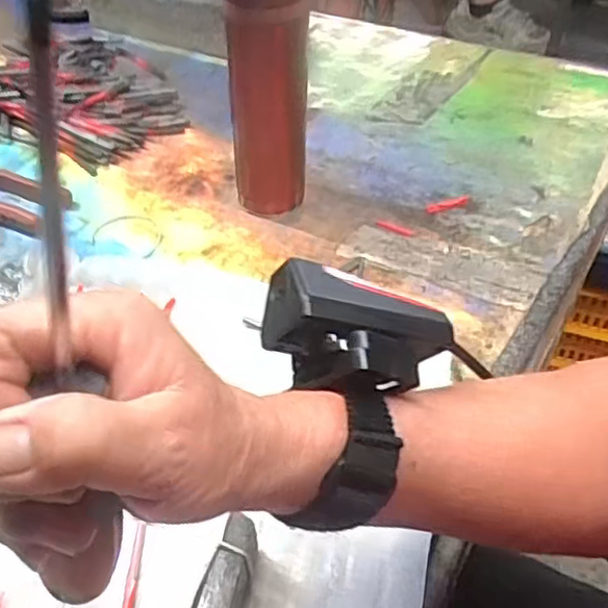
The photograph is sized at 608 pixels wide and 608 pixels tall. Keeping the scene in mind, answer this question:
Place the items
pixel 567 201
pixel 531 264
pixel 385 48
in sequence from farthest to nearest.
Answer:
pixel 385 48 → pixel 567 201 → pixel 531 264

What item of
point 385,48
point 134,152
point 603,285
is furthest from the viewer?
point 603,285

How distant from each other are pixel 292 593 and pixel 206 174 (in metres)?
0.41

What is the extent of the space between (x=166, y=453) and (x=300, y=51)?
1.355ft

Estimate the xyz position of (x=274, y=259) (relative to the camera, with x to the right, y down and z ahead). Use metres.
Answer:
(-0.024, -0.035, 0.556)

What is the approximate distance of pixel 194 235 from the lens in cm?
57.7

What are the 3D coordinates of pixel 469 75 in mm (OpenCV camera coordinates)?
(176, -245, 778)

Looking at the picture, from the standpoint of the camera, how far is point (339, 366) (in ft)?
0.82

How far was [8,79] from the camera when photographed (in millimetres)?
729

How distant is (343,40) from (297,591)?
0.68 metres

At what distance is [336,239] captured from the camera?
0.57 m

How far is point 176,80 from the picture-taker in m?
0.79

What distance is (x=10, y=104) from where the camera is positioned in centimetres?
69.9

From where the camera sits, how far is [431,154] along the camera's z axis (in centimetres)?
66.8

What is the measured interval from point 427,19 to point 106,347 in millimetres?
2161

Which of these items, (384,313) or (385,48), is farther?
(385,48)

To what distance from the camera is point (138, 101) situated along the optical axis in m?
0.72

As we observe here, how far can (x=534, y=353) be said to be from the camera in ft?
1.54

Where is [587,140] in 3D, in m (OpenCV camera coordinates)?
(0.262, -0.151, 0.677)

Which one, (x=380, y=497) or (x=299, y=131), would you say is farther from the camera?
(x=299, y=131)

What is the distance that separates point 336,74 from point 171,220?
31.1cm

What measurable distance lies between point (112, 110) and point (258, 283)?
11.70 inches

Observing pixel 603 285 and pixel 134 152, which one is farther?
pixel 603 285
